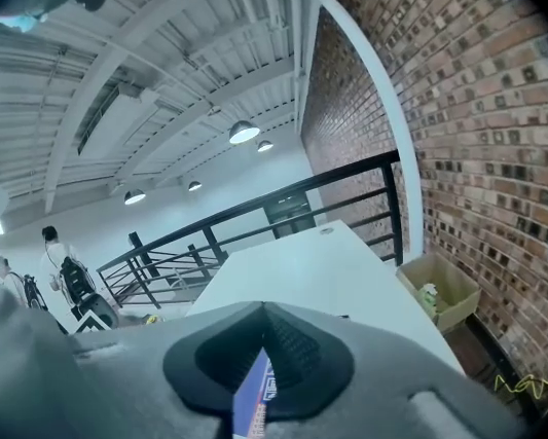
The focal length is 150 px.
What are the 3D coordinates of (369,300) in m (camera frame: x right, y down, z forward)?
(0.194, 0.161, 0.266)

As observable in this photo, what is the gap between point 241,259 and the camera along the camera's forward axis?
0.729 metres

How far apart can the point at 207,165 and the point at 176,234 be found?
5.374m

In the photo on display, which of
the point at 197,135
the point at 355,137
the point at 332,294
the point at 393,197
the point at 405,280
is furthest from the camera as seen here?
the point at 197,135

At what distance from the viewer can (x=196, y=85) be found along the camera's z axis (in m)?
1.919

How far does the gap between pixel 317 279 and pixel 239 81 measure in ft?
10.426

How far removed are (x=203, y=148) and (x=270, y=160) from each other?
2419 mm

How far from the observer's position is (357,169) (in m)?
0.929

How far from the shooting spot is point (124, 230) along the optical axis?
11.125 ft

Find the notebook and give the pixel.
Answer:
(256, 396)

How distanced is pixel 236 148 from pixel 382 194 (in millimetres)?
5403

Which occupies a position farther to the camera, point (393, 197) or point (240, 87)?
point (240, 87)

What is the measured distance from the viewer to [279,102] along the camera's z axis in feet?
12.155

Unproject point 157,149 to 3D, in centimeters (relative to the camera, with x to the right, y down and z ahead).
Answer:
(-246.7, -153.2, 269.7)

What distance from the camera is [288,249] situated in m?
0.651

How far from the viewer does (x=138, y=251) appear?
1.344m

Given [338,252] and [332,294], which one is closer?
[332,294]

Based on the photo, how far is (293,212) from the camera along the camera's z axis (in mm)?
6879
